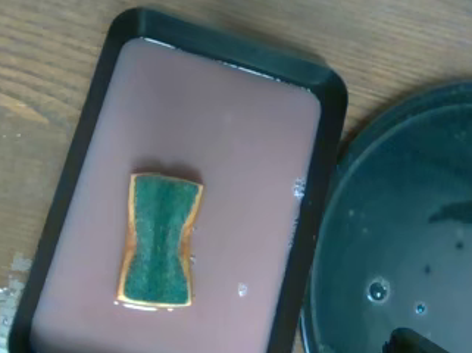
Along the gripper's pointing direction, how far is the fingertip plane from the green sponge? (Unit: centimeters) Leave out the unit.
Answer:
21.7
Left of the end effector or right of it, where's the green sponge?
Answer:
left
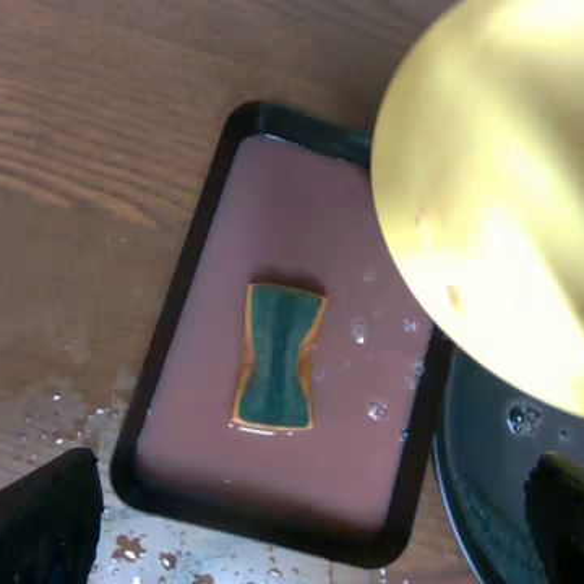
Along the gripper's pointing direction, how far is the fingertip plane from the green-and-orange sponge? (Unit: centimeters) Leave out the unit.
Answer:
21.9
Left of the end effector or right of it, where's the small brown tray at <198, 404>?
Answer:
left
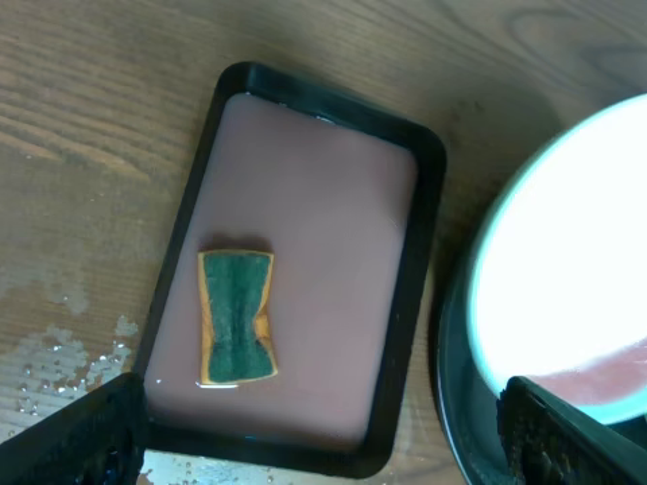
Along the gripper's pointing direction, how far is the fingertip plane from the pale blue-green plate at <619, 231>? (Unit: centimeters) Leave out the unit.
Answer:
15.5
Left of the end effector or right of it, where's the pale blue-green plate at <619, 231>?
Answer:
right
